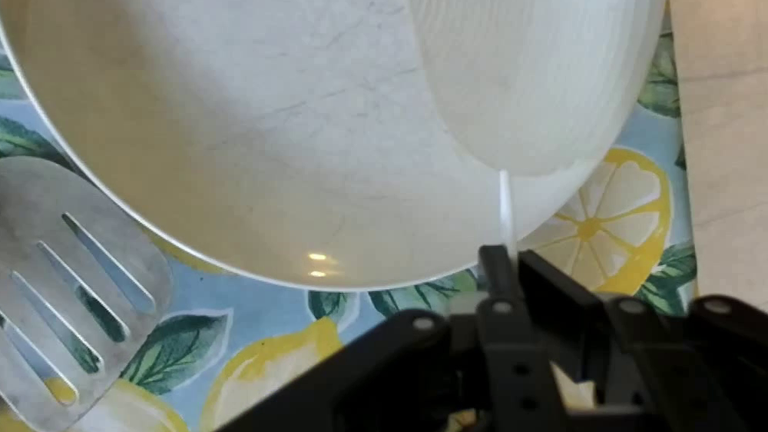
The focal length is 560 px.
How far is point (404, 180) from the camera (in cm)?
22.4
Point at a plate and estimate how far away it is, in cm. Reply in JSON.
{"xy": [266, 127], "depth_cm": 21.1}
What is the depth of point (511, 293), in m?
0.137
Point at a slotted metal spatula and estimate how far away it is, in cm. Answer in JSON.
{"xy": [48, 281], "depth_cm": 19.9}
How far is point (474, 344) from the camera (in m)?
0.123
